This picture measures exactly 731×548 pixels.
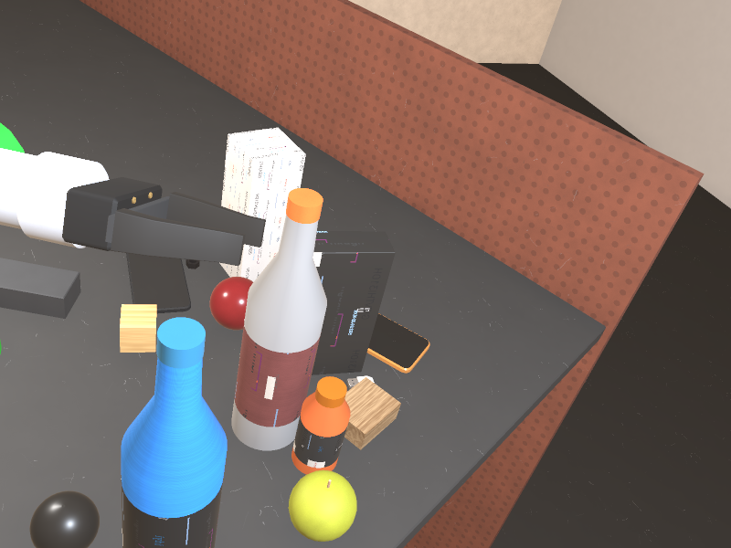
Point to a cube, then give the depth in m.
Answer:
(138, 328), 0.808 m

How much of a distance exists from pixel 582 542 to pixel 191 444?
1669 mm

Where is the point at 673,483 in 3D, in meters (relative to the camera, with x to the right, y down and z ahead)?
(0.920, 0.625, 2.109)

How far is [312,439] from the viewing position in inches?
28.07

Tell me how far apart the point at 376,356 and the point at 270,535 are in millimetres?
283

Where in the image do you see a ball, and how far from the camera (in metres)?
(230, 301), 0.849 metres

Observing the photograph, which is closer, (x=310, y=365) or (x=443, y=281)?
(x=310, y=365)

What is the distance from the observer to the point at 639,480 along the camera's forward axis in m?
2.090

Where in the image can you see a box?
[350, 295]

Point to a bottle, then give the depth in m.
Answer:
[280, 332], 0.653 m

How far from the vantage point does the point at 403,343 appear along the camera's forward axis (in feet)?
3.028

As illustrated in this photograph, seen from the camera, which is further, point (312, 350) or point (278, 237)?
point (278, 237)

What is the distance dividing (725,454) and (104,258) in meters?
2.066

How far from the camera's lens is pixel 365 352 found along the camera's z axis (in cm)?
85.6

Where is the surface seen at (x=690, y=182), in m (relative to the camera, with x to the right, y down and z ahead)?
(0.412, -0.117, 0.898)

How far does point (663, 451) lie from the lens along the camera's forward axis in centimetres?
220.3

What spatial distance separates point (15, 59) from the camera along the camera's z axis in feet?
4.369

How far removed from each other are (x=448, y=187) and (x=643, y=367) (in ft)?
5.479

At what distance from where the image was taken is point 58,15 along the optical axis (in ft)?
4.999

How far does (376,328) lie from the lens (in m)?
0.936
